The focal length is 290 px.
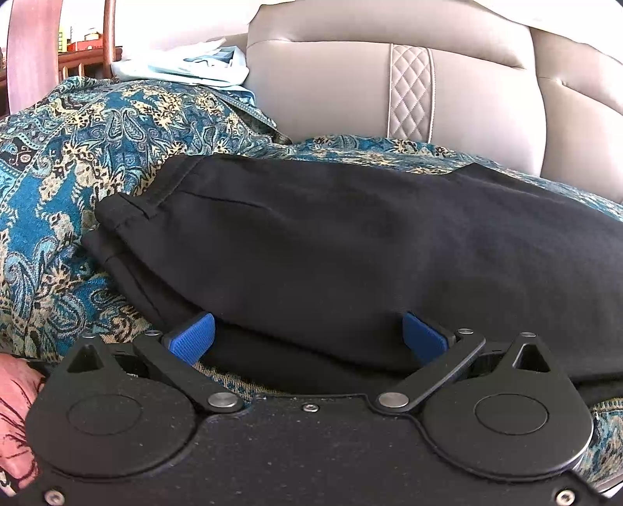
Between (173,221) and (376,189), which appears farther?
(376,189)

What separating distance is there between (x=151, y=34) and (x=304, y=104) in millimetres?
888

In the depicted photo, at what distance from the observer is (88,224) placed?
0.215 meters

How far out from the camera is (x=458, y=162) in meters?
0.391

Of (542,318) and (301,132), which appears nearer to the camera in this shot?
(542,318)

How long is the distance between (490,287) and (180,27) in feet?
3.930

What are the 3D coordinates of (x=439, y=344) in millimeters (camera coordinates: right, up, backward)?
(47, -37, -94)

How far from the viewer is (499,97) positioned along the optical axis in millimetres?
428

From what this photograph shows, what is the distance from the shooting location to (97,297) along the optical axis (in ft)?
0.529

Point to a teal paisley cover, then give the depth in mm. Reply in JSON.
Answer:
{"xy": [78, 156], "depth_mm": 211}

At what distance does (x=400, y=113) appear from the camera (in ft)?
1.564

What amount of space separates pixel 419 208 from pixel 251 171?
155 mm

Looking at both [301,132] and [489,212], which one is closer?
[489,212]

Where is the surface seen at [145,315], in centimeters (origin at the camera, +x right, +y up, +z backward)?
(-9.9, -4.3, -15.0)

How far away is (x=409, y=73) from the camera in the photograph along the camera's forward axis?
453mm

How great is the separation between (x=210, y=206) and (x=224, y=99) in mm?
361

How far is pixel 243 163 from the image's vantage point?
0.901 feet

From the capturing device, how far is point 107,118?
0.863 feet
